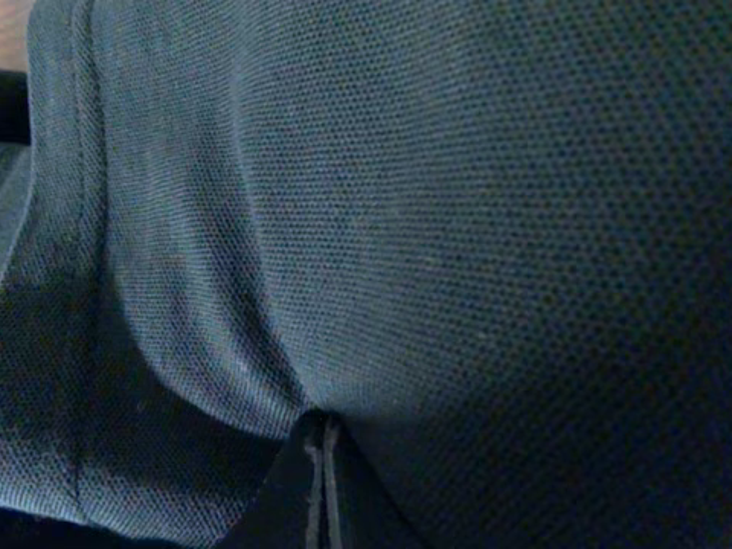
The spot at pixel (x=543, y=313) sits 0.069 meters from the camera.
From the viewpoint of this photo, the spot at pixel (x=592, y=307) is 0.066 meters away.
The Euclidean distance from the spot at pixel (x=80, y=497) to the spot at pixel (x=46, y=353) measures 0.032 meters.
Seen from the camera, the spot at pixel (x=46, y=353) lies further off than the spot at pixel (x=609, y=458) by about 0.036 meters.
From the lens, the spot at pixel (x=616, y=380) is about 0.066 meters away.
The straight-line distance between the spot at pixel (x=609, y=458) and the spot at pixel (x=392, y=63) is 0.066 meters.
